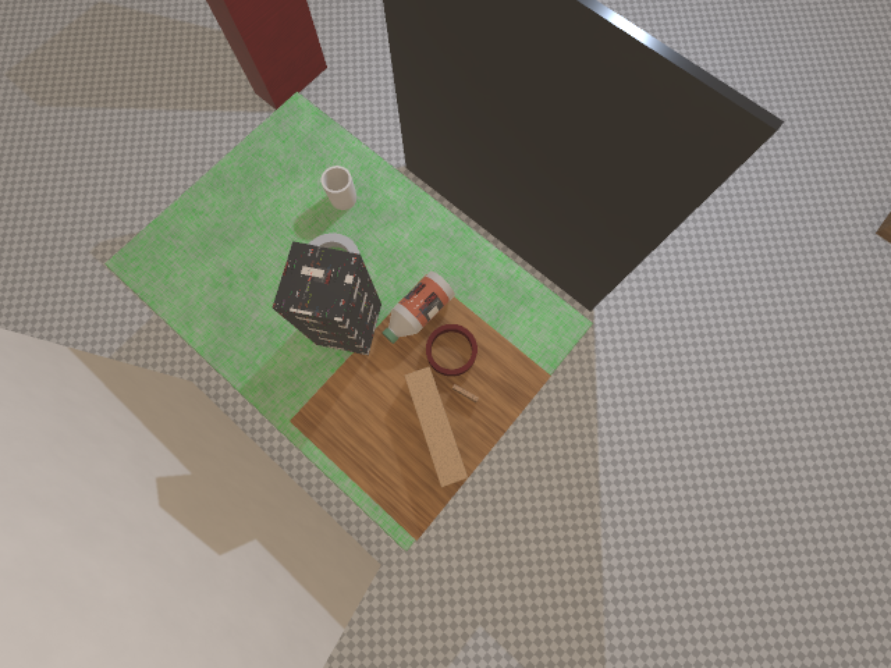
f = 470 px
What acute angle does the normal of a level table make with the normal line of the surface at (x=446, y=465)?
0 degrees
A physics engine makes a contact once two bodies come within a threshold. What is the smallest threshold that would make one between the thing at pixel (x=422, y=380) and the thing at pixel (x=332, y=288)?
3.3 in
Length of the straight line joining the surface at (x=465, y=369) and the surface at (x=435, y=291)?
5.9 in
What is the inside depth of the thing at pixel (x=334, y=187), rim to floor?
2.5 in
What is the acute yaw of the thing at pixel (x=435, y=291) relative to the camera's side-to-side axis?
46 degrees
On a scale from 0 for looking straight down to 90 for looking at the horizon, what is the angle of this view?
14 degrees
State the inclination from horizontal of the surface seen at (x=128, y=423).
90 degrees
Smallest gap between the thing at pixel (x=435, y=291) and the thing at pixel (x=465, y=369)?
0.7 in
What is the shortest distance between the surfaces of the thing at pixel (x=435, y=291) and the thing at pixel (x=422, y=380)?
2.6 in
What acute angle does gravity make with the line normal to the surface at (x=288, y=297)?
0 degrees
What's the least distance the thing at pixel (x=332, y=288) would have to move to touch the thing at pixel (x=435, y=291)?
0.8 in
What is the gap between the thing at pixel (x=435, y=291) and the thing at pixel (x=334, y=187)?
8.7 in
